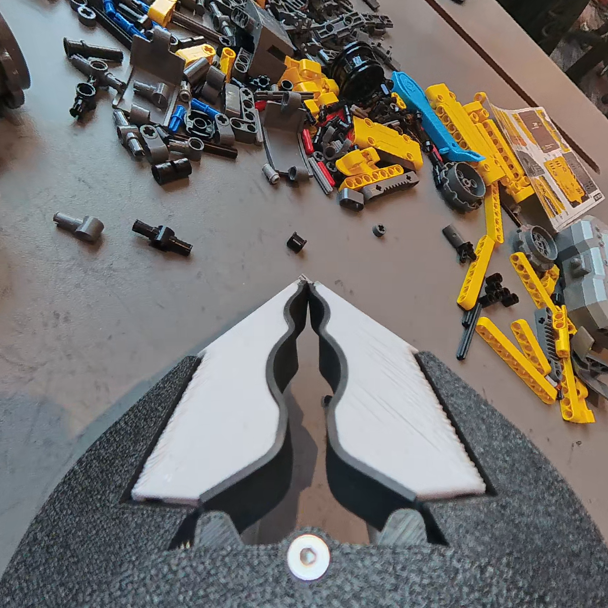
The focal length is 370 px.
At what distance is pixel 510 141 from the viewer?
12.28 inches

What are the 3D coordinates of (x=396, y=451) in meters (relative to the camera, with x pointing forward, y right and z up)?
(0.069, 0.018, -0.029)

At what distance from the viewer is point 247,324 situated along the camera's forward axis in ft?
0.356

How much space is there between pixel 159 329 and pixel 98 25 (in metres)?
0.162

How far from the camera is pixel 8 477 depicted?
10.9cm

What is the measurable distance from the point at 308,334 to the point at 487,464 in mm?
113

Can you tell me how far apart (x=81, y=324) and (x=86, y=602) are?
0.108m

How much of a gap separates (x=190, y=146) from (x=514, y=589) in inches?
7.51

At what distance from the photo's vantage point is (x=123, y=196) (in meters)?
0.162

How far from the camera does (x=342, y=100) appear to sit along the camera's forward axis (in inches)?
9.64

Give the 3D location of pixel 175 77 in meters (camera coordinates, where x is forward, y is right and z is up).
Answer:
(0.193, -0.064, 0.113)

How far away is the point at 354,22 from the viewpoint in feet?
0.916

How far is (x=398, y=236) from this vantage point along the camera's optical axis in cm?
23.1

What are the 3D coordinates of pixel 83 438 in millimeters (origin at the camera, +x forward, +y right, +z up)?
(121, -73, -45)

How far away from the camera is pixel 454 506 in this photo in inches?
2.38

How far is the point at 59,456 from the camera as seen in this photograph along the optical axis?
11.6cm
